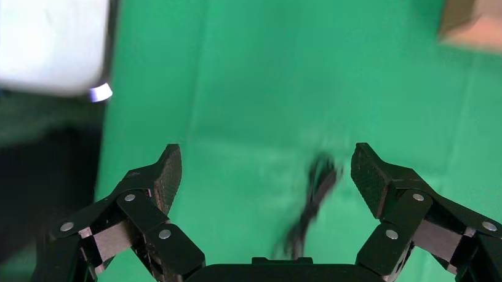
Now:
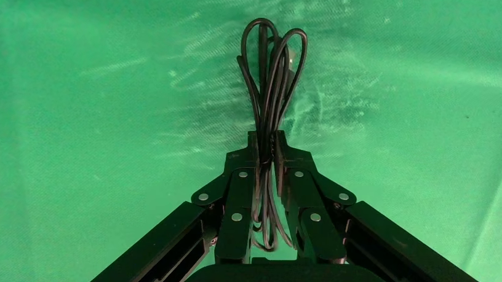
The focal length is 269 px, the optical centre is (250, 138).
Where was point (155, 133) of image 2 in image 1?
[252, 205]
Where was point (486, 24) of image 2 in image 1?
[418, 160]
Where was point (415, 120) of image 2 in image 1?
hidden
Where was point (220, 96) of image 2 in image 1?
[286, 188]
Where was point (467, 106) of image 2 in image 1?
hidden
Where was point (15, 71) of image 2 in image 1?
[189, 170]
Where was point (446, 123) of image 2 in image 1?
hidden
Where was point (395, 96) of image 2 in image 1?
hidden
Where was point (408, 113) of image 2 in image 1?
hidden
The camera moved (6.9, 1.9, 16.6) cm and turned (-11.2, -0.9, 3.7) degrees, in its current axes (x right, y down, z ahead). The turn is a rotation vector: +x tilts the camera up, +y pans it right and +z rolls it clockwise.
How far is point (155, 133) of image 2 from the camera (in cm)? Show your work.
Same point in image 1: (252, 205)
Lens distortion: small
Without the rotation = (252, 205) rotated by (11.2, 0.9, -3.7) degrees = (259, 151)
Disparity in x = 259 - 155 = 104 px
Pixels from centre = 259 - 250 = 9 px
Depth = (focal length * move right - pixels from centre * move ahead) / disparity = (269 * 6.9 - 9 * 16.6) / 104 = (1856.1 - 149.4) / 104 = 1706.7 / 104 = 16.4 cm
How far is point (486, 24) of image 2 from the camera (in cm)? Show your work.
Same point in image 1: (418, 160)
Lens distortion: small
Without the rotation = (418, 160) rotated by (11.2, 0.9, -3.7) degrees = (425, 96)
Disparity in y = 96 - 24 = 72 px
Pixels from centre = 96 - 138 = -42 px
Depth = (focal length * move down - pixels from centre * move ahead) / disparity = (269 * 1.9 - (-42) * 16.6) / 72 = (511.1 - (-697.2)) / 72 = 1208.3 / 72 = 16.8 cm
